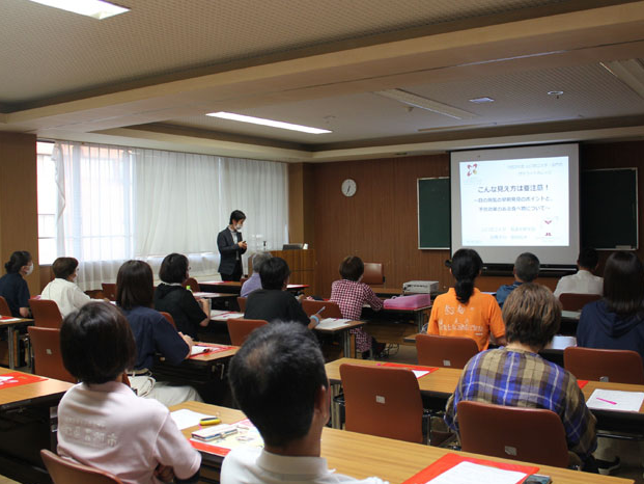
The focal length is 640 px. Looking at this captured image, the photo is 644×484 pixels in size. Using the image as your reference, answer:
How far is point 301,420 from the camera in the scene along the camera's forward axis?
123 cm

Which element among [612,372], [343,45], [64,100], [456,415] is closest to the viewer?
[456,415]

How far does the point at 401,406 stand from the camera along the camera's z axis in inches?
112

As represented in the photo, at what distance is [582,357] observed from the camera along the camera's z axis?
3.18 meters

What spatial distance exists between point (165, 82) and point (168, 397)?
10.5 ft

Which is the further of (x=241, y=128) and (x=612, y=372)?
(x=241, y=128)

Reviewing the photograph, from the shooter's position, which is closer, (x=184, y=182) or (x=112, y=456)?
(x=112, y=456)

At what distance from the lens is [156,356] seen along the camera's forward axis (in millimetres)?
3587

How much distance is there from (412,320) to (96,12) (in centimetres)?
352

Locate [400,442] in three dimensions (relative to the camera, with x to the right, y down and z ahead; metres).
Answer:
(0.26, 0.67, 2.14)

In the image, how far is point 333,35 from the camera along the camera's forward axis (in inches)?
182

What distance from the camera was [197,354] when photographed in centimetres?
367

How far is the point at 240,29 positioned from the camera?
174 inches

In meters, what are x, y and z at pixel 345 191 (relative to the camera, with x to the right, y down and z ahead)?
(0.44, -0.92, 11.67)

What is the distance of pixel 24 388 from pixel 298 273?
23.9ft

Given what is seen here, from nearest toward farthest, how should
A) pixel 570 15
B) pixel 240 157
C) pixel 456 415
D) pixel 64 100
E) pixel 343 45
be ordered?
pixel 456 415
pixel 570 15
pixel 343 45
pixel 64 100
pixel 240 157

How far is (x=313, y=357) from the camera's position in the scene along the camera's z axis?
4.17 feet

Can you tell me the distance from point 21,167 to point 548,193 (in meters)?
6.95

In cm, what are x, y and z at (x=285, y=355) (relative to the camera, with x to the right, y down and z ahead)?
(-7, 22, 125)

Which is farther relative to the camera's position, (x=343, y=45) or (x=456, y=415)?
(x=343, y=45)

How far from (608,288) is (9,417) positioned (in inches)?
118

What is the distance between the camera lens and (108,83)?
6084 millimetres

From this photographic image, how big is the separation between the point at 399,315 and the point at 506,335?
3.44 m
